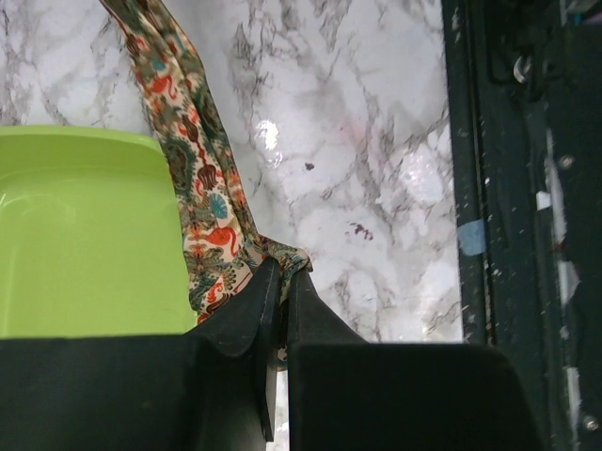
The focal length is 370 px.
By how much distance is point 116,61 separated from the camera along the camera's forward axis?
390 millimetres

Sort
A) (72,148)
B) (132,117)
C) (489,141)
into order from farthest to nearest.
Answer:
(132,117) > (489,141) > (72,148)

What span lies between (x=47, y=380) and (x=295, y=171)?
1.124 feet

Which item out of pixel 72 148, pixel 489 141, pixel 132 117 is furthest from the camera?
pixel 132 117

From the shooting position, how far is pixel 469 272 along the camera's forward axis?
35.3 centimetres

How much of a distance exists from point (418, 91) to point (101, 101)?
0.330 metres

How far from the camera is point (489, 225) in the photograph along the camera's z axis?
355mm

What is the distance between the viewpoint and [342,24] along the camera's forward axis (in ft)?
1.236

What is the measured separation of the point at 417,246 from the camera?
0.355m

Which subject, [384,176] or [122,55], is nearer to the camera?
[384,176]

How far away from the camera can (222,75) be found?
0.381m

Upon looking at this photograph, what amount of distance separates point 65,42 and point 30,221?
0.646 feet

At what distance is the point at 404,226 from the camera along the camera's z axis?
357mm

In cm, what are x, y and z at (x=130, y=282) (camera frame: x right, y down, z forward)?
(-17.5, 5.3, 37.0)

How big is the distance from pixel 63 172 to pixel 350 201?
0.955 feet

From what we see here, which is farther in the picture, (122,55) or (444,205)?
(122,55)

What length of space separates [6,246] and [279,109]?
319 mm

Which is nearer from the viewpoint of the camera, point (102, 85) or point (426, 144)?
point (426, 144)

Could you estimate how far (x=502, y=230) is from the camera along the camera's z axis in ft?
1.155

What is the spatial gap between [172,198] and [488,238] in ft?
1.033

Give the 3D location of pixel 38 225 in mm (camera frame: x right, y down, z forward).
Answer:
(-278, -4, 381)

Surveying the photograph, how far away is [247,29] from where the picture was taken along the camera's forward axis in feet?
1.257

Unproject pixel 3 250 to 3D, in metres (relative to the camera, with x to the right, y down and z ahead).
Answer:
(-0.314, 0.021, 0.380)
